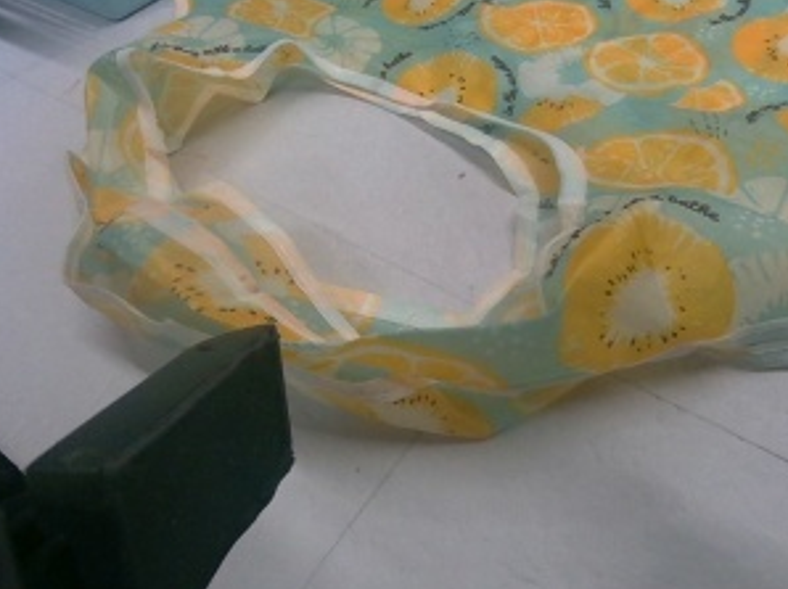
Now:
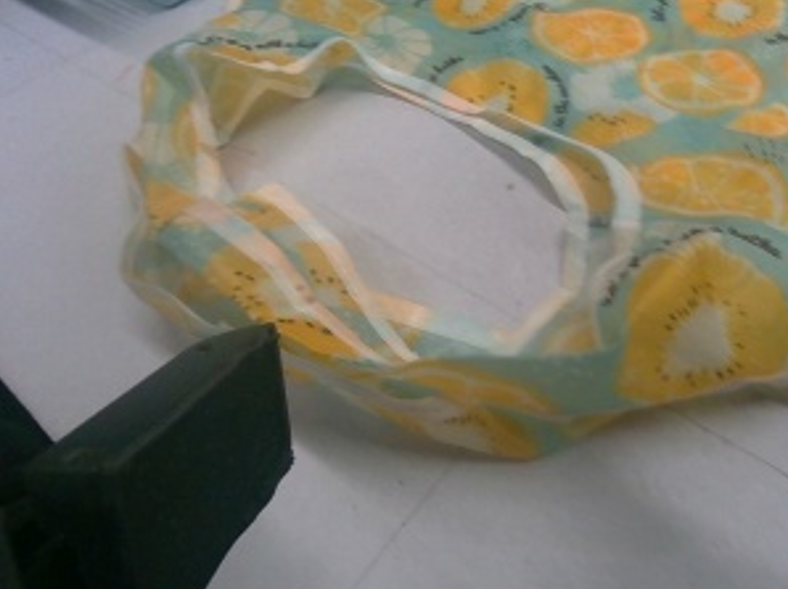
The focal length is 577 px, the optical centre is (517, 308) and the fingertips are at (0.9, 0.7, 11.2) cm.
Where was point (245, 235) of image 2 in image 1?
[186, 229]
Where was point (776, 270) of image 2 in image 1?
[714, 233]
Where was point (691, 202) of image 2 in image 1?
[636, 177]
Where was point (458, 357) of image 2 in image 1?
[398, 333]
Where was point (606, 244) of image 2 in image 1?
[554, 222]
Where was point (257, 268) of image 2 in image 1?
[198, 260]
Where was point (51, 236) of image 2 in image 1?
out of view
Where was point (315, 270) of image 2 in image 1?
[261, 262]
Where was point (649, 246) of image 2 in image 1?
[591, 219]
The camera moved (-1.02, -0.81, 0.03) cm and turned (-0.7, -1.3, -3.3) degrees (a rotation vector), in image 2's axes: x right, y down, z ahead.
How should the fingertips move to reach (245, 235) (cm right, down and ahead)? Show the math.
Same point in image 1: (186, 229)
Lens distortion: small
Without the rotation = (186, 229) rotated by (0.7, 1.3, 3.3) degrees = (208, 204)
Shift in x = 208 - 245 = -37 px
Pixels from centre = 208 - 517 = -309 px
Depth = (focal length · move right - pixels from centre · move ahead) / shift = (577 · (-1.02) - (-309) · 0.03) / (-37) = (-588.54 - (-9.27)) / (-37) = -579.27 / (-37) = 15.7 cm
Right of the camera = (x - centre x) · depth / focal length = (245 - 517) · 15.7 / 577 = -7.4 cm
Down from the camera = (y - centre y) · depth / focal length = (235 - 308) · 15.7 / 577 = -2.0 cm
Offset = (right, down, depth) - fingertips = (-7.4, -2.0, 15.7) - (0.9, 0.7, 11.2) = (-8.3, -2.7, 4.5) cm
Between the fingers? no
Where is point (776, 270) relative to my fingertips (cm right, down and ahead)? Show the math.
Same point in image 1: (714, 233)
Lens distortion: small
Without the rotation = (714, 233) rotated by (0.7, 1.3, 3.3) degrees = (733, 237)
Shift in x = 733 - 776 = -43 px
Pixels from centre = 733 - 517 = 216 px
Depth = (focal length · move right - pixels from centre · move ahead) / shift = (577 · (-1.02) - 216 · 0.03) / (-43) = (-588.54 - 6.48) / (-43) = -595.02 / (-43) = 13.8 cm
Right of the camera = (x - centre x) · depth / focal length = (776 - 517) · 13.8 / 577 = 6.2 cm
Down from the camera = (y - centre y) · depth / focal length = (270 - 308) · 13.8 / 577 = -0.9 cm
Offset = (right, down, depth) - fingertips = (6.2, -0.9, 13.8) - (0.9, 0.7, 11.2) = (5.3, -1.6, 2.6) cm
Between the fingers? no
